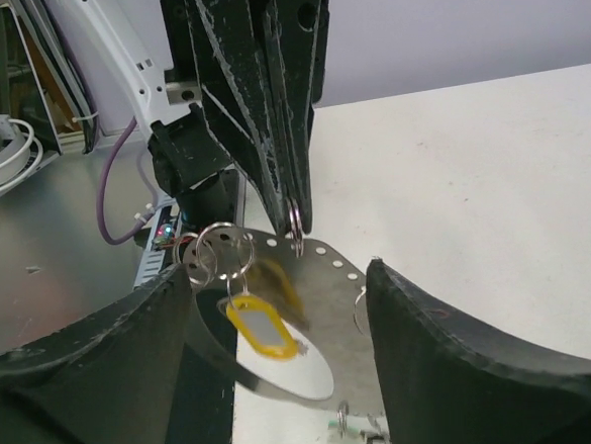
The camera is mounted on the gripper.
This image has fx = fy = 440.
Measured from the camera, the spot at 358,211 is 21 in away.
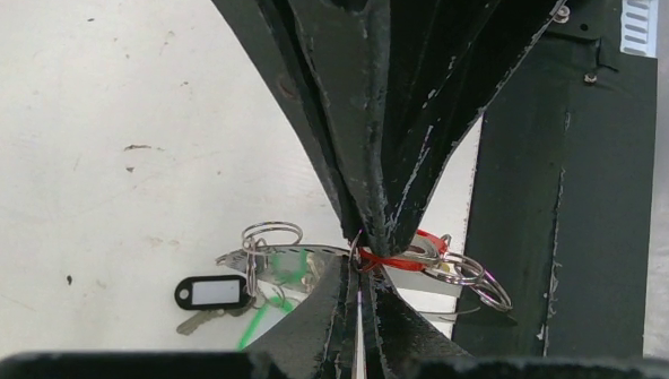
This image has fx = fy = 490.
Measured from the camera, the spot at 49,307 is 12 in away.
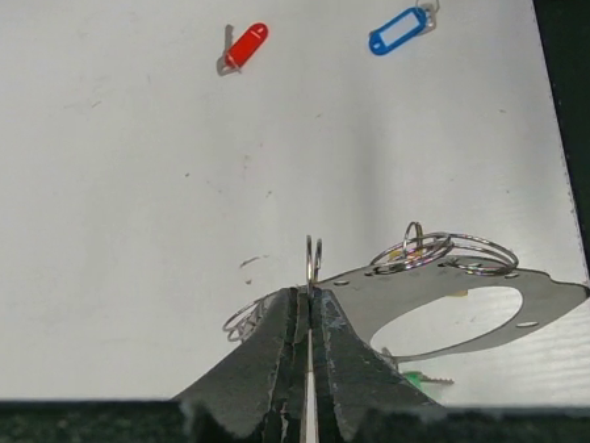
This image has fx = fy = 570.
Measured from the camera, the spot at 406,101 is 17 in away.
